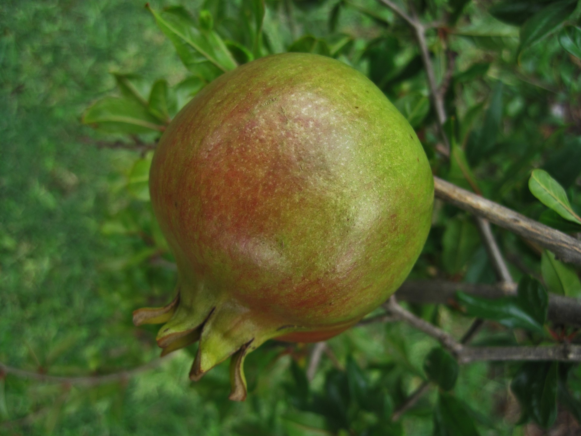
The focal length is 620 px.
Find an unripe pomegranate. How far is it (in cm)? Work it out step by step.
Position in the image: (284, 209)
Endpoints: (192, 378), (359, 74)
Apparent size = √((359 − 192)² + (378 − 74)²) = 347 px
Actual size ≈ 9.0 cm
Depth = focal length × actual size / apparent size = 620 × 9.0 / 347 = 16.1 cm
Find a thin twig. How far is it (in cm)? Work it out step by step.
Position in the image: (494, 251)
Endpoints: (478, 216), (508, 282)
Apparent size = √((508 − 478)² + (282 − 216)²) = 72 px
Actual size ≈ 2.6 cm
Depth = focal length × actual size / apparent size = 620 × 2.6 / 72 = 22.4 cm
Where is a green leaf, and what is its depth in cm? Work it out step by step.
Position in the image: (195, 42)
Endpoints: (148, 4), (225, 71)
Apparent size = √((225 − 148)² + (71 − 4)²) = 102 px
Actual size ≈ 3.3 cm
Depth = focal length × actual size / apparent size = 620 × 3.3 / 102 = 20.1 cm
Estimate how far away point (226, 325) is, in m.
0.170
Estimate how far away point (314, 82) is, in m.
0.163
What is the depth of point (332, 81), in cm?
16.5
